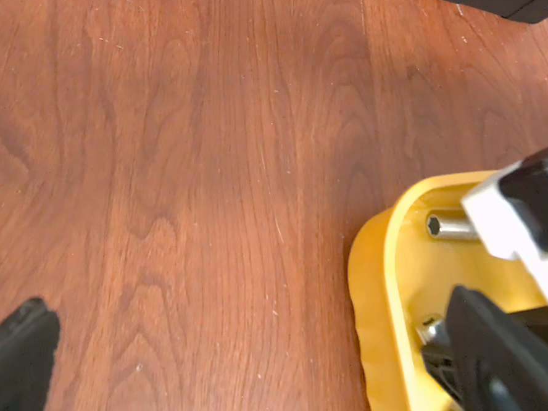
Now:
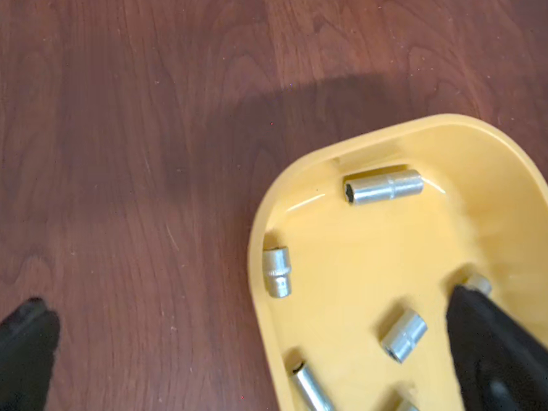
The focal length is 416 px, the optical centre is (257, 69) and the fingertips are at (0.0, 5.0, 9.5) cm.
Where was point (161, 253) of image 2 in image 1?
[269, 242]
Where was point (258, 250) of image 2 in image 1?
[391, 249]
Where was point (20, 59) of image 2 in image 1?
[165, 44]
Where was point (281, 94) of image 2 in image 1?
[377, 126]
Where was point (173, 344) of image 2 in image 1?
[274, 327]
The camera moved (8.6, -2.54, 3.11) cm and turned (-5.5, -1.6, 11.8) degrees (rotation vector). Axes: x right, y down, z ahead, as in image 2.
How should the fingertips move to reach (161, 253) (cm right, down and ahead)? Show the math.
In image 1: (269, 242)
Lens distortion: small
Corrected for the turn = (269, 242) rotated by (5.5, 1.6, -11.8) degrees = (310, 190)
Disparity in x = 310 − 161 = 149 px
Pixels from centre = 310 − 257 = 53 px
Depth = (focal length × move right − pixels from centre × move ahead) ÷ disparity = (416 × 8.6 − 53 × 3.11) ÷ 149 = (3577.6 − 164.83) ÷ 149 = 3412.77 ÷ 149 = 22.9 cm
Right of the camera ≈ -5.3 cm
Down from the camera ≈ 9.5 cm
Offset = (right, down, depth) − fingertips = (-5.3, 9.5, 22.9) − (0.0, 5.0, 9.5) = (-5.3, 4.5, 13.4) cm
Would the fingertips close on that exact spot? no
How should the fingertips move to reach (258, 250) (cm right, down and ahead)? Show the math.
In image 1: (391, 249)
Lens distortion: small
Corrected for the turn = (391, 249) rotated by (5.5, 1.6, -11.8) degrees = (429, 174)
Disparity in x = 429 − 258 = 171 px
Pixels from centre = 429 − 257 = 172 px
Depth = (focal length × move right − pixels from centre × move ahead) ÷ disparity = (416 × 8.6 − 172 × 3.11) ÷ 171 = (3577.6 − 534.92) ÷ 171 = 3042.68 ÷ 171 = 17.8 cm
Right of the camera ≈ 0.0 cm
Down from the camera ≈ 7.3 cm
Offset = (right, down, depth) − fingertips = (0.0, 7.3, 17.8) − (0.0, 5.0, 9.5) = (0.0, 2.3, 8.3) cm
Would the fingertips close on that exact spot? no
